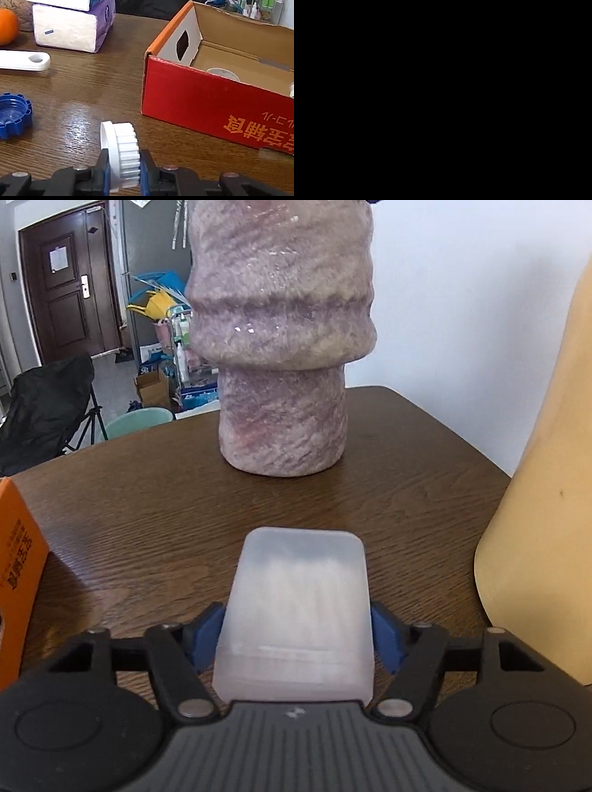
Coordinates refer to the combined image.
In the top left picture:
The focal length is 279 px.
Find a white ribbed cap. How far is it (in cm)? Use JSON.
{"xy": [122, 155], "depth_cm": 13.0}
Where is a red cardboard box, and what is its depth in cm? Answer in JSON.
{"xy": [258, 114], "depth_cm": 23.6}
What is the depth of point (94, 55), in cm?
40.0
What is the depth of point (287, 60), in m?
0.411
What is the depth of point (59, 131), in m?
0.265
